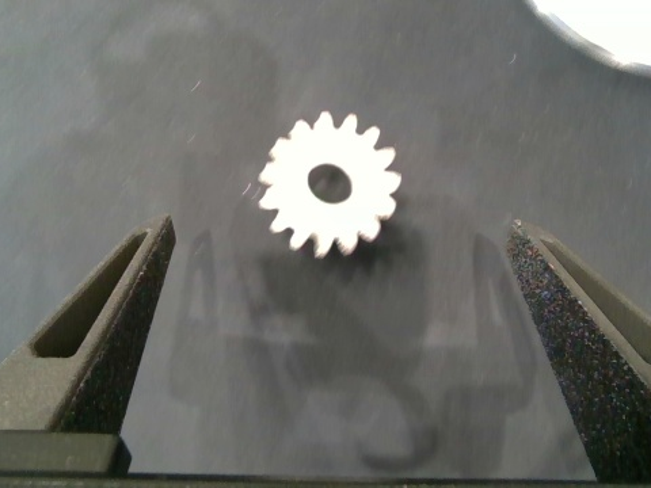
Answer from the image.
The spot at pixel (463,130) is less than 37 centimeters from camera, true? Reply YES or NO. YES
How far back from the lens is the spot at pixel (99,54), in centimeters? 15.9 centimeters
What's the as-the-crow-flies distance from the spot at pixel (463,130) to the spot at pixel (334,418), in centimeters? 11.6 centimeters
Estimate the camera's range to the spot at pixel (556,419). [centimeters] 16.4 centimeters
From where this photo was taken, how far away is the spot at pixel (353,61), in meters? 0.163 meters
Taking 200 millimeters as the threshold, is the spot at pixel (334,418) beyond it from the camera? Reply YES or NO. NO
